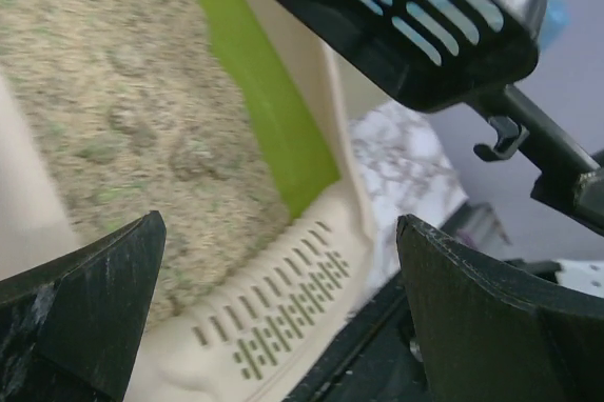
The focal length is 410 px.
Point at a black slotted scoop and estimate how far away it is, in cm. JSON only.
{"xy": [423, 0], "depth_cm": 16.8}
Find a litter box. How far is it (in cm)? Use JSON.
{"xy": [226, 360], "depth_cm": 22.3}
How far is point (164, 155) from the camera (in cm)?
33.3
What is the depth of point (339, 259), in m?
0.31
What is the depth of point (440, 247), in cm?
10.9
